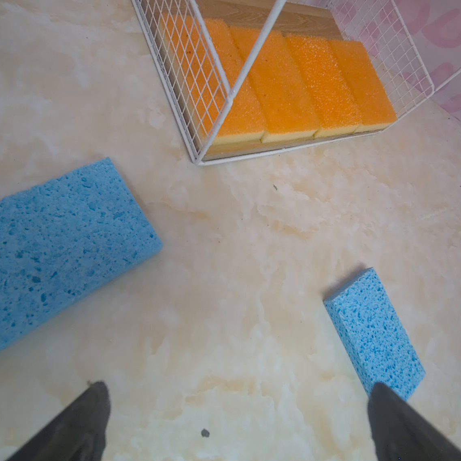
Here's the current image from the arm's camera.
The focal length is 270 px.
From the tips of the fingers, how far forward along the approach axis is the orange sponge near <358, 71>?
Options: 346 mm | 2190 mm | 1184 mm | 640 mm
346 mm
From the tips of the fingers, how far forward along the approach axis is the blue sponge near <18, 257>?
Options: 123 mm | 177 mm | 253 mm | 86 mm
86 mm
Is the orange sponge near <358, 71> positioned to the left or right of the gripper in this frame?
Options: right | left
right
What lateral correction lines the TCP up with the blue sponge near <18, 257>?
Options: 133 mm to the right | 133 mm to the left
133 mm to the left
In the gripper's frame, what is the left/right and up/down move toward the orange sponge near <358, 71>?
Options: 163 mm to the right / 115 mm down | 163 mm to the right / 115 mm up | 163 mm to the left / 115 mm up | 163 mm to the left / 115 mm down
163 mm to the right / 115 mm up
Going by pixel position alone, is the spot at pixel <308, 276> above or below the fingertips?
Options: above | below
above
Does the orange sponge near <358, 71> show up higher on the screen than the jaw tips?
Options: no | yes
yes
